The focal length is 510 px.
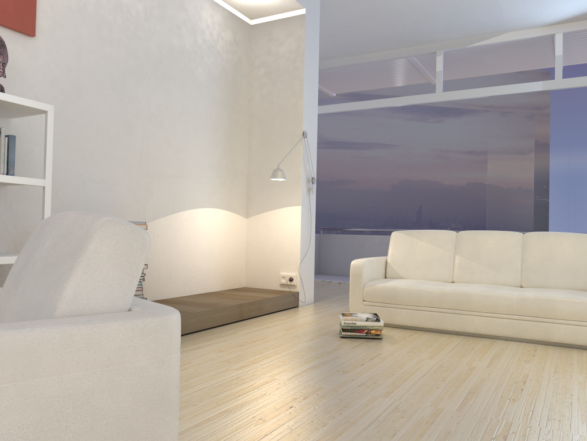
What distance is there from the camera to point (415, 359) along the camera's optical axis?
3.30 metres

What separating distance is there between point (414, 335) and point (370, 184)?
848 centimetres

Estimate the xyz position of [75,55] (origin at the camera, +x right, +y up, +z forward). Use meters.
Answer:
(-1.64, 1.24, 3.83)

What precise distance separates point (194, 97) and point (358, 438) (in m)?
3.85

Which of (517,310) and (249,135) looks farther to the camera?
(249,135)

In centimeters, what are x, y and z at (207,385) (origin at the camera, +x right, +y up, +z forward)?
(-45, -86, 265)

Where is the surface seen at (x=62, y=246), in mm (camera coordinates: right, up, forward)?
(-667, -74, 1469)

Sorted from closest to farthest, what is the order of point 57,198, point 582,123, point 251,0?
1. point 57,198
2. point 251,0
3. point 582,123

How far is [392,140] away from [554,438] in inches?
428

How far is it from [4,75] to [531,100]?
6211 mm

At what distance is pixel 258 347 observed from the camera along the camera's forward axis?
3.55 metres

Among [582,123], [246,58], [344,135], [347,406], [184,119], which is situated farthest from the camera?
[344,135]

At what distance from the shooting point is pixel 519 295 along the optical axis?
3.92 meters

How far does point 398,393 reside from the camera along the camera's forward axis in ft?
8.51

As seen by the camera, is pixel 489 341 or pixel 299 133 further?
pixel 299 133

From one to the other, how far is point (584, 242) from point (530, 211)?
2608 millimetres

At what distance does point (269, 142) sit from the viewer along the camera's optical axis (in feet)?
18.7

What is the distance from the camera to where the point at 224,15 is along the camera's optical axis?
5.44 metres

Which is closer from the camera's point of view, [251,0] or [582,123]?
[251,0]

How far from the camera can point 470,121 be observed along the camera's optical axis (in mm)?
12870

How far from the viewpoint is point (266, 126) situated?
18.8 feet

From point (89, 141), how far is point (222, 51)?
2064mm

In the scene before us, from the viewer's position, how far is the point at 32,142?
139 inches
